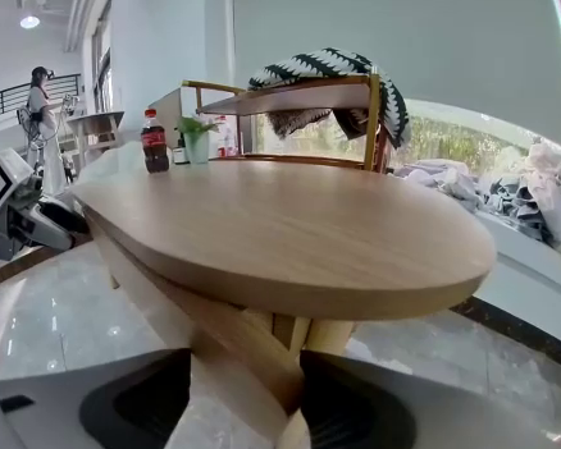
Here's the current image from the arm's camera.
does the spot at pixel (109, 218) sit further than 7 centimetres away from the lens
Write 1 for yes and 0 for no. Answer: 1
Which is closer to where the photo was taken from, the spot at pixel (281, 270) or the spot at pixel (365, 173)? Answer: The spot at pixel (281, 270).
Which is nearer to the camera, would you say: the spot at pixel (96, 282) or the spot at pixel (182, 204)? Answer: The spot at pixel (182, 204).
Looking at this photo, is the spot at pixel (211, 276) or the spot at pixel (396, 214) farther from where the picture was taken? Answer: The spot at pixel (396, 214).
